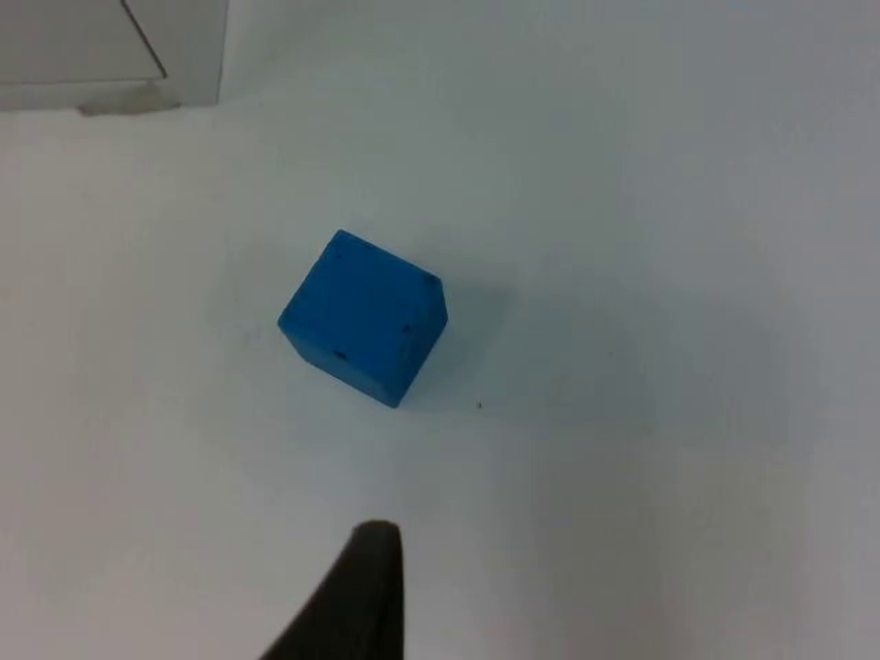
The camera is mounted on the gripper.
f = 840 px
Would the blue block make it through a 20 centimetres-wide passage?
Yes

